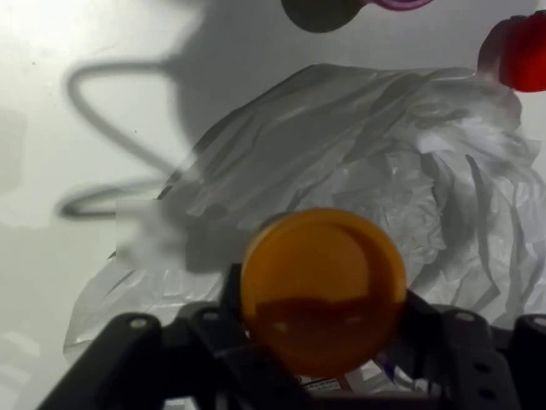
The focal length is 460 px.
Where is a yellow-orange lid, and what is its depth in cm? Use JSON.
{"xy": [323, 295], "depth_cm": 13.8}
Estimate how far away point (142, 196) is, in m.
0.304
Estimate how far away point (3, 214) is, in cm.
29.7
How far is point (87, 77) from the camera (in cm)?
27.2
